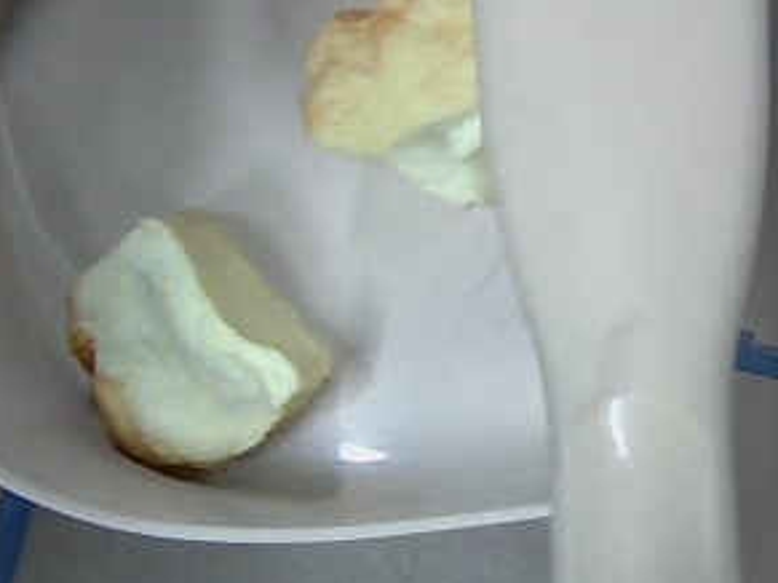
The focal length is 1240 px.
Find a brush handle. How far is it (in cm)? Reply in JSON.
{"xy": [616, 145], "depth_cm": 16.3}
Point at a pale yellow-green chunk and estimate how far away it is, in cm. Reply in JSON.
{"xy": [394, 92], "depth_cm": 29.4}
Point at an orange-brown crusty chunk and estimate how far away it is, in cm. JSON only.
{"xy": [199, 340], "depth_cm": 29.9}
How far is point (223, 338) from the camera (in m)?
0.298
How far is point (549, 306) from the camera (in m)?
0.161
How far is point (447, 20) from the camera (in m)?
0.287
